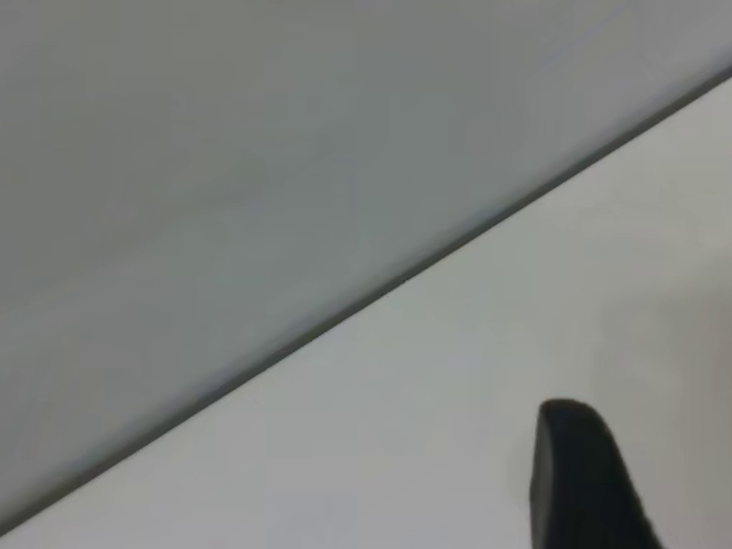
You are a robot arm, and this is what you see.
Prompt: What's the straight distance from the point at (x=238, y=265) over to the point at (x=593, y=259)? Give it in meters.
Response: around 0.186 m

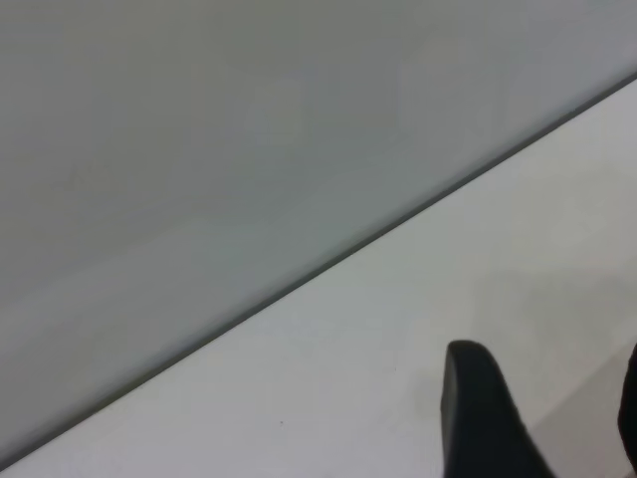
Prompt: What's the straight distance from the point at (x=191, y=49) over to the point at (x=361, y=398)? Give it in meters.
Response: around 0.229 m

